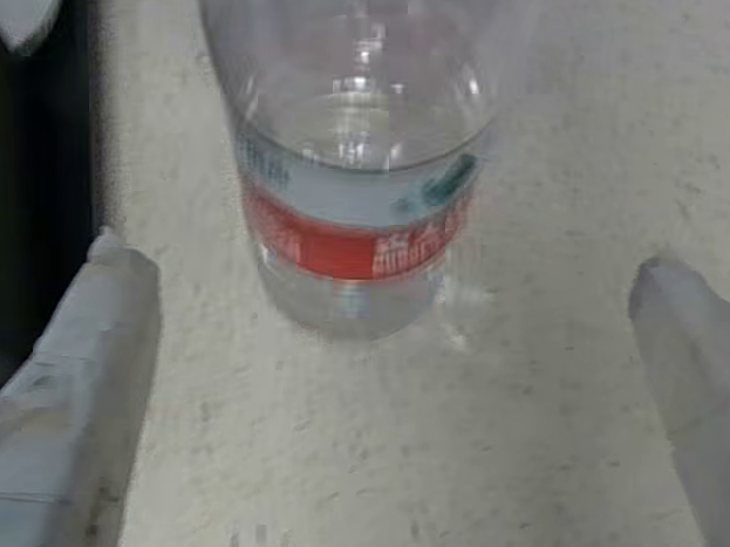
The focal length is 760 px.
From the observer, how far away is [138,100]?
26.8 centimetres

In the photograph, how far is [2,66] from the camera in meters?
0.241

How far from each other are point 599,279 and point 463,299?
1.74 inches

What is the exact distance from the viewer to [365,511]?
0.215 metres

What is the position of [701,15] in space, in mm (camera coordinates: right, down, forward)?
(119, -91, 280)

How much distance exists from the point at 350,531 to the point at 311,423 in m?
0.034

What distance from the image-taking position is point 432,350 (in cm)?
23.2

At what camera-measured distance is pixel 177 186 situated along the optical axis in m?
0.256

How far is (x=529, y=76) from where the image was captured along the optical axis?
0.876ft

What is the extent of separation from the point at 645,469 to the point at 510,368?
0.048 metres

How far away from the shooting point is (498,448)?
221 millimetres

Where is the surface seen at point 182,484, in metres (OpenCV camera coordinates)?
(-0.054, 0.063, 0.219)

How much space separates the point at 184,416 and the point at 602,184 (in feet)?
0.505

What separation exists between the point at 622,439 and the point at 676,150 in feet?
0.340

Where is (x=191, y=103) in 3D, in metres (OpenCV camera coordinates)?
(-0.061, -0.059, 0.267)

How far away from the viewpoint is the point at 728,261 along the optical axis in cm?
25.2

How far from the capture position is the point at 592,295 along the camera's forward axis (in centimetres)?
24.0

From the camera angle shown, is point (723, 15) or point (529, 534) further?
point (723, 15)

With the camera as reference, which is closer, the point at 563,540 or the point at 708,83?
the point at 563,540

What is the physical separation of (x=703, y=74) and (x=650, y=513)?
0.154 metres
